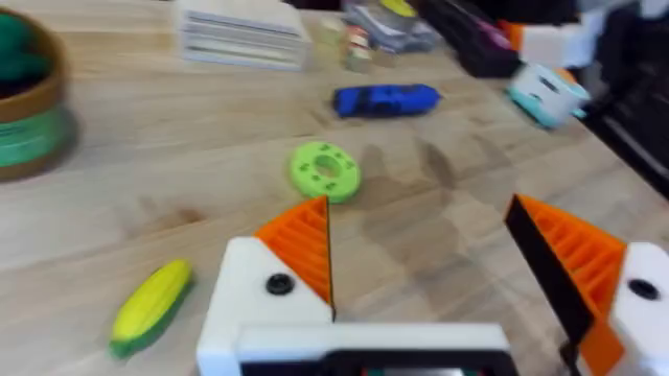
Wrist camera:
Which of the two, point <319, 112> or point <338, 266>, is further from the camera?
point <319, 112>

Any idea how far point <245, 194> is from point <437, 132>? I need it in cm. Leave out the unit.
36.9

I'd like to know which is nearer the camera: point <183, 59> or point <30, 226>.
point <30, 226>

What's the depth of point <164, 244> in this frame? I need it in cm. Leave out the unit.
35.8

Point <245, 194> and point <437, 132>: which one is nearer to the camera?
point <245, 194>

